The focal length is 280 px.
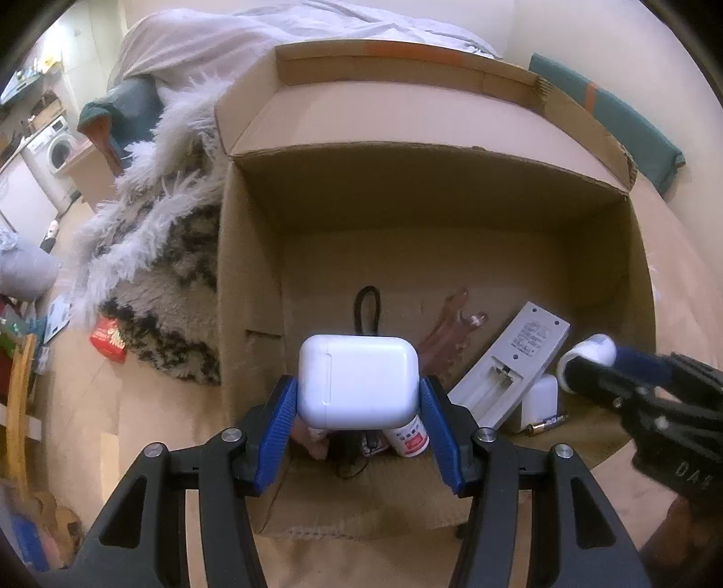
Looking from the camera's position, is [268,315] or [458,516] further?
[268,315]

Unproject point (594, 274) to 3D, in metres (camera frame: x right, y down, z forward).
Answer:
(0.212, -0.030, 0.183)

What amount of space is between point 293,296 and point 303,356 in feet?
0.329

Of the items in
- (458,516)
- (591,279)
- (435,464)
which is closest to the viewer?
(458,516)

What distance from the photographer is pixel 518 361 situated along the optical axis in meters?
0.176

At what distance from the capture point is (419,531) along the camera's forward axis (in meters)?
0.094

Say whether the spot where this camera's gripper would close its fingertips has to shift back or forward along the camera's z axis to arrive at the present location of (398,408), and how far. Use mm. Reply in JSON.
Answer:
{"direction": "back", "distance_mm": 24}

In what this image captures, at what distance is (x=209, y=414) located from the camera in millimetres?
194

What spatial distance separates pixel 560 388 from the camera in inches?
7.90

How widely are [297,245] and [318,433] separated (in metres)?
0.138

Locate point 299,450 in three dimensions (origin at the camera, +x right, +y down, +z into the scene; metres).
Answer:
(-0.043, 0.104, 0.182)

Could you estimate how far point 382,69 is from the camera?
198 mm

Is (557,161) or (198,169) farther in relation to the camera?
(198,169)

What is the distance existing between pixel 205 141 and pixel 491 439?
214mm

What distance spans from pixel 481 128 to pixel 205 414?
29.1cm

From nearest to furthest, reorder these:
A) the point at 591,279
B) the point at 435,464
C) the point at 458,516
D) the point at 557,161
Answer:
the point at 458,516 < the point at 557,161 < the point at 435,464 < the point at 591,279

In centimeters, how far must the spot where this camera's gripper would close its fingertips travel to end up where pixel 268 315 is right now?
7.2

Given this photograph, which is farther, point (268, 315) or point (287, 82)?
point (287, 82)

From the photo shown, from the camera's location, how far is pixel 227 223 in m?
0.108

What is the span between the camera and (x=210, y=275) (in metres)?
0.168

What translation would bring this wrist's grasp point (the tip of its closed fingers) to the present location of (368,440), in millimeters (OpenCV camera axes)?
(7, 55, 43)

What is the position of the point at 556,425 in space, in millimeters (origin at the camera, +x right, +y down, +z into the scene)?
(159, 95, 168)

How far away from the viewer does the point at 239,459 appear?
2.63 inches

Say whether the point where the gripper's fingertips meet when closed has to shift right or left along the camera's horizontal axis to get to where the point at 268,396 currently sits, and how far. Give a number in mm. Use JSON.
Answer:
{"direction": "left", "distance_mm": 51}

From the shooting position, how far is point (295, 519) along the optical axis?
0.105m

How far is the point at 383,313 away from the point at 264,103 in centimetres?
18.5

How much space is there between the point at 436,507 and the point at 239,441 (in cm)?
10.5
